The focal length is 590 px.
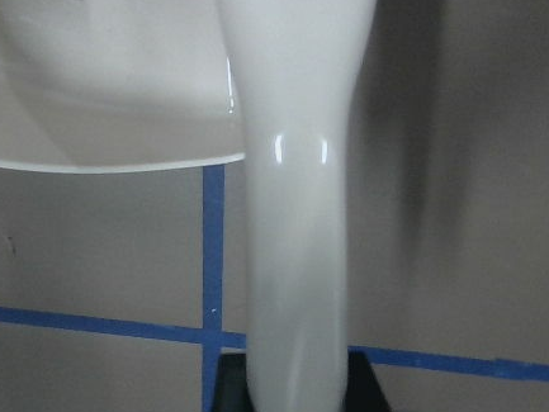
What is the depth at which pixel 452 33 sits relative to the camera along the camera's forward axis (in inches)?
8.64

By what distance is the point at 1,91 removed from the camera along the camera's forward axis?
0.236m

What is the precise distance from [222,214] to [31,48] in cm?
10.7

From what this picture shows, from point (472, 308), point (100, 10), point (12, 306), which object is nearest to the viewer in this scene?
point (100, 10)

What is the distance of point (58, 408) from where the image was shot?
0.326 meters

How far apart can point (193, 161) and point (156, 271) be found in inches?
3.99

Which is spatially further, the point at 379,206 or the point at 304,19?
the point at 379,206

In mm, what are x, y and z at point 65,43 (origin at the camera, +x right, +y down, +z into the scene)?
(-86, -66, 235)

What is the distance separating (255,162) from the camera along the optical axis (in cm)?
13.5

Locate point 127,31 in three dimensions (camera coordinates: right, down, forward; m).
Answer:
(-0.059, -0.070, 0.230)

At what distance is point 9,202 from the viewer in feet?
0.894

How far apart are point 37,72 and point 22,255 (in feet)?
0.310

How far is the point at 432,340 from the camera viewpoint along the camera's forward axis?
28.4 cm

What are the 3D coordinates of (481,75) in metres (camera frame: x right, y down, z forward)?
(0.079, -0.050, 0.226)

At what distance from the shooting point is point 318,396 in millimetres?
138

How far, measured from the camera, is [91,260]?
0.283 metres

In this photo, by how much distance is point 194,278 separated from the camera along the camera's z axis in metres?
0.281

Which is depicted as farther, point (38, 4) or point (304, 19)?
point (38, 4)

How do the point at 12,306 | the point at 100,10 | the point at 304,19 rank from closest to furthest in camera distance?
the point at 304,19, the point at 100,10, the point at 12,306

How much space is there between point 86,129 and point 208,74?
5.4 centimetres

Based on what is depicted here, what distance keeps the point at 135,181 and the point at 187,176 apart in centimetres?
2.4

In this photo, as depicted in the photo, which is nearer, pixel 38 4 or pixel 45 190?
pixel 38 4

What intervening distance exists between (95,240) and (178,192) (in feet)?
0.165
